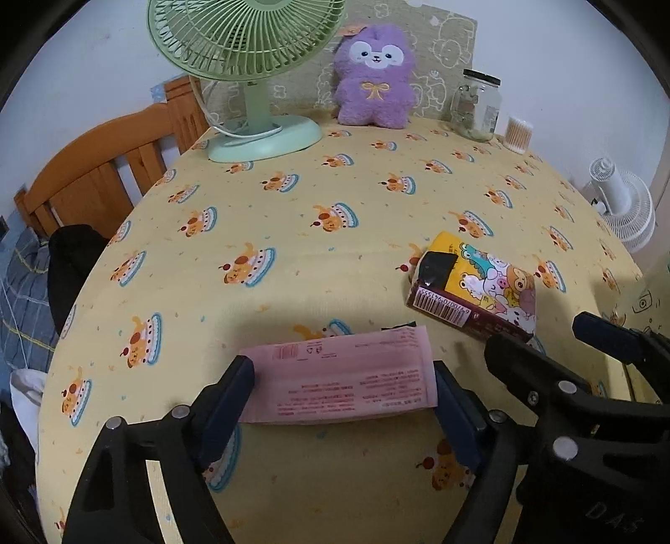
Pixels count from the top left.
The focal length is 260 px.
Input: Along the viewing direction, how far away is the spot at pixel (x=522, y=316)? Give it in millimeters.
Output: 110 mm.
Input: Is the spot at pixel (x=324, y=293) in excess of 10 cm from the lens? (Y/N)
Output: Y.
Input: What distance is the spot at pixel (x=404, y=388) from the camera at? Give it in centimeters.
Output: 9.5 cm.
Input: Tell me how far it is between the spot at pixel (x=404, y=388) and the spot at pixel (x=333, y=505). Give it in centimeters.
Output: 6.0 cm.
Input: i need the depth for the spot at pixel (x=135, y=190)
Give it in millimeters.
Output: 483 mm.
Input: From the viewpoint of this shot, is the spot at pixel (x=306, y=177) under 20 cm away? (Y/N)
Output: N.
